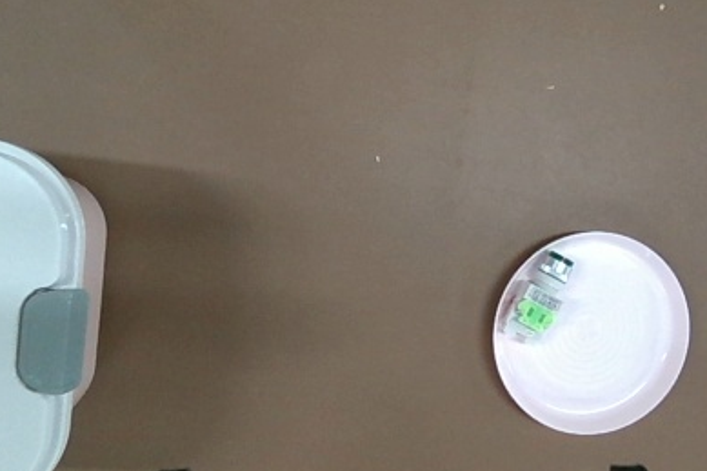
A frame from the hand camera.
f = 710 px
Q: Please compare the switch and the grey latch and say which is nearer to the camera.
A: The grey latch
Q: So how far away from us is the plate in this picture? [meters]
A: 0.657 m
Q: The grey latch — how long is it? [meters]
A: 0.066 m
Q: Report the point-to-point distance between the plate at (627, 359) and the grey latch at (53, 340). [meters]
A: 0.472 m
